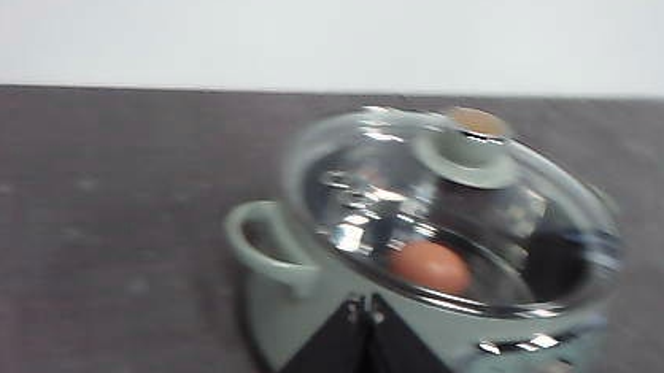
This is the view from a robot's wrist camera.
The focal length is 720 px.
fingertip approach offset of the brown egg - 34.2 centimetres
the brown egg offset from gripper (L/R) - 4.9 centimetres to the right
